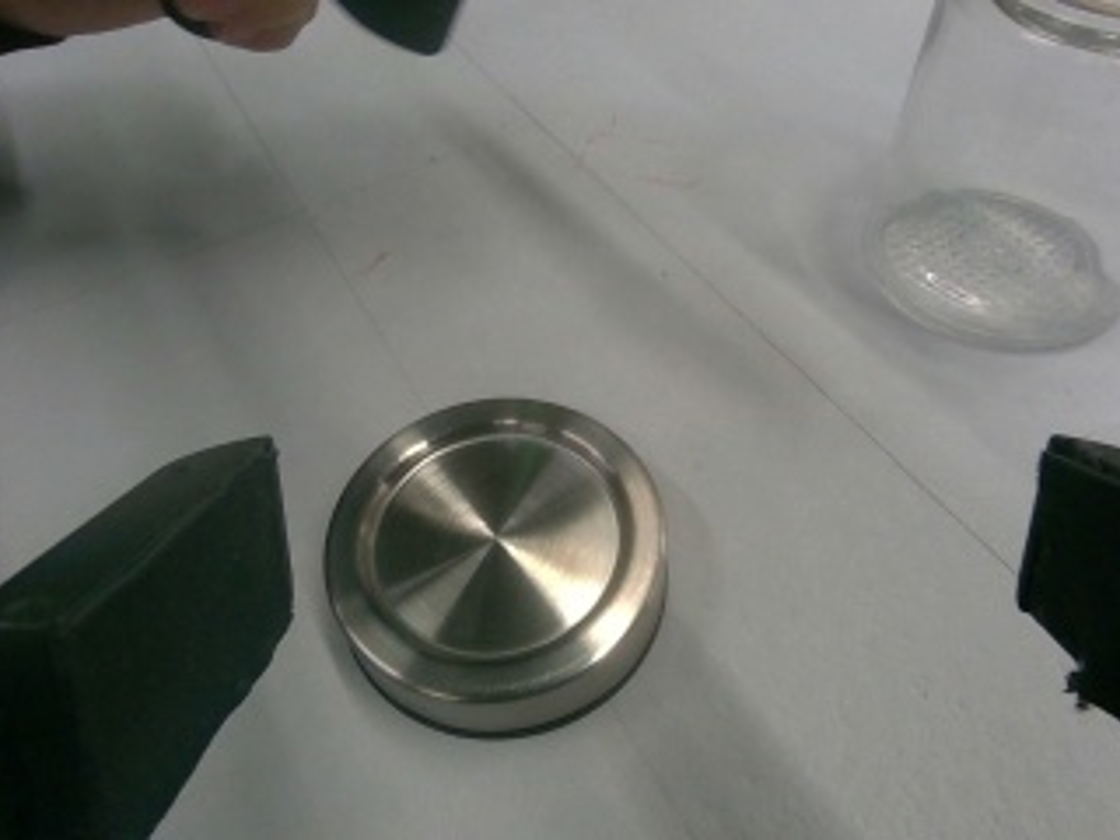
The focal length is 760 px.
[INFO] width (the round metal lid at (498, 533)): 2.7 inches
[INFO] depth of the round metal lid at (498, 533): 6.3 inches
